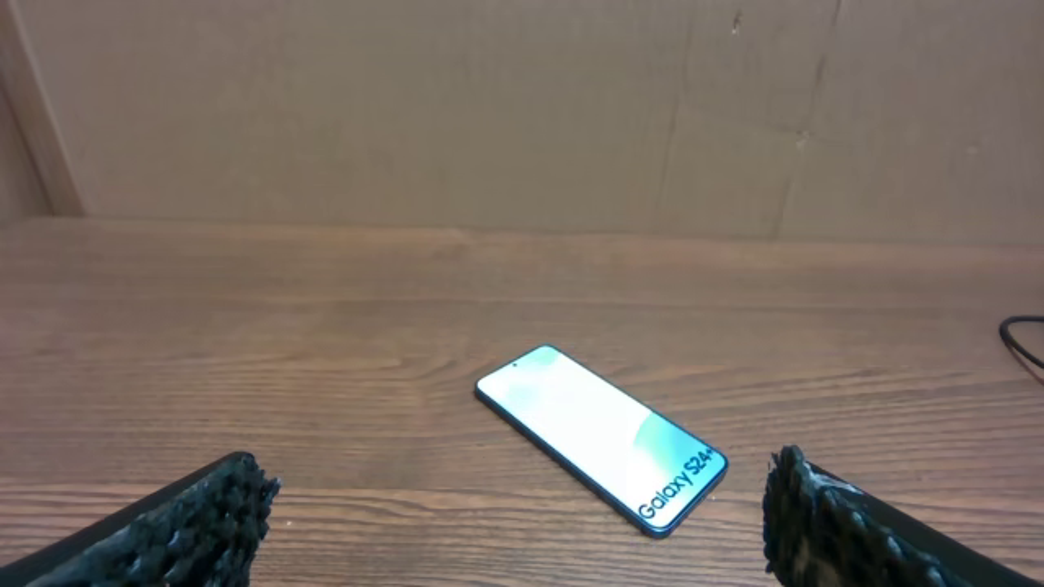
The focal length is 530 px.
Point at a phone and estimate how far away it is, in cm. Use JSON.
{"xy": [632, 455], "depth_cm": 31.5}
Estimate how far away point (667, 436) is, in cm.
32.8
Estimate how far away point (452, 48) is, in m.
0.54
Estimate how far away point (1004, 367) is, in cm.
42.0
